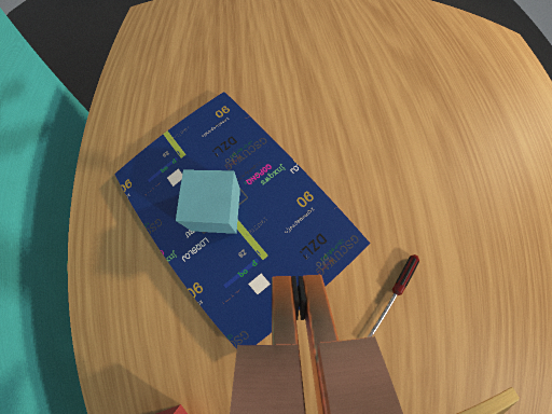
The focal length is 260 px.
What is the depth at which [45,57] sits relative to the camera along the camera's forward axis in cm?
140.2

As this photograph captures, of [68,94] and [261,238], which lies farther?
[68,94]

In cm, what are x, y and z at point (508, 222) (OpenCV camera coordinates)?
(31.3, 2.1, 25.7)

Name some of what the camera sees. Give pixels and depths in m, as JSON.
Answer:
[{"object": "screwdriver", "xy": [399, 287], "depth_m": 0.227}, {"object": "book", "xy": [266, 220], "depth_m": 0.240}, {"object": "block", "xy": [208, 201], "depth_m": 0.199}]

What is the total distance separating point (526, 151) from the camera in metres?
0.290

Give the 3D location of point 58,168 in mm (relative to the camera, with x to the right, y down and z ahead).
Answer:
(-579, -102, 530)

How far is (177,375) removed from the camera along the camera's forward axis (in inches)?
8.29

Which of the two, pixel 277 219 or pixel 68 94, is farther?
pixel 68 94

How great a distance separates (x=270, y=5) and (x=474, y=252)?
477 millimetres

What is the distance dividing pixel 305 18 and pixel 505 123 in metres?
0.371

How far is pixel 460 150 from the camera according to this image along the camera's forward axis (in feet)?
0.929

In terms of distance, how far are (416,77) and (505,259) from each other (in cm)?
28.2

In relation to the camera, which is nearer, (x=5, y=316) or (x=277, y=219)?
(x=277, y=219)

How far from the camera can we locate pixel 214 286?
0.730 ft

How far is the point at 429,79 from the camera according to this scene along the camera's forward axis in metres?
0.316

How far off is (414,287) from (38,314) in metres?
0.717

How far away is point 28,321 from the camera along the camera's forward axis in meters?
0.351

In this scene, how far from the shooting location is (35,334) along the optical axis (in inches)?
14.09
